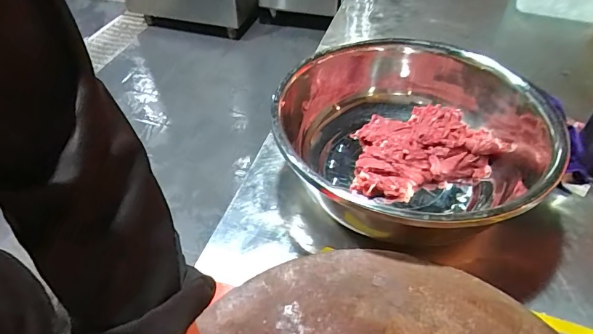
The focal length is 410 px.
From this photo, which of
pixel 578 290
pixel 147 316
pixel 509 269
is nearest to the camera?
pixel 147 316

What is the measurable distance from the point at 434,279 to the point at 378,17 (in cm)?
79.0

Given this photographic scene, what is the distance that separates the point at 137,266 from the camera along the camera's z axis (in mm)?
280

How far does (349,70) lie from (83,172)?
0.502 meters

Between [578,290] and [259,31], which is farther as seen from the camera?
[259,31]

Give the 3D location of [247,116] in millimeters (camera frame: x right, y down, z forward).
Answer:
(-240, -247, 1979)

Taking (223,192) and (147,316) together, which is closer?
(147,316)

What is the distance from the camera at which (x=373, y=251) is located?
465mm

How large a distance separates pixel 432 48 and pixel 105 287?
0.601 m

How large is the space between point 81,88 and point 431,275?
14.81 inches

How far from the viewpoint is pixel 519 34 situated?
3.376 ft

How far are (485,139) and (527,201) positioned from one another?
0.696 ft

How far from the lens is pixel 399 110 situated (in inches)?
29.24

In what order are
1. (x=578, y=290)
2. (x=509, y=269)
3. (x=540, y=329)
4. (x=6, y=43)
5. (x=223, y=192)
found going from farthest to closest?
(x=223, y=192), (x=509, y=269), (x=578, y=290), (x=540, y=329), (x=6, y=43)

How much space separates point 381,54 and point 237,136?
1.310 m

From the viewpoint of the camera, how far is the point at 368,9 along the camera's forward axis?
1041 millimetres

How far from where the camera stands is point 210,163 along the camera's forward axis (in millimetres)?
1860

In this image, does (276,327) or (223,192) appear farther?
(223,192)

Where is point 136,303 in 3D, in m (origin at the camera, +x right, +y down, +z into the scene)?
(-0.114, 0.098, 0.289)

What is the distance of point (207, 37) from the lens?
94.97 inches

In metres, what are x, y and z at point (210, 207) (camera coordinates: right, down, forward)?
(-0.360, 0.169, 1.693)

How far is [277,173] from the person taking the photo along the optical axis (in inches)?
26.19

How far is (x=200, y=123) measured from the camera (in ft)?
6.711
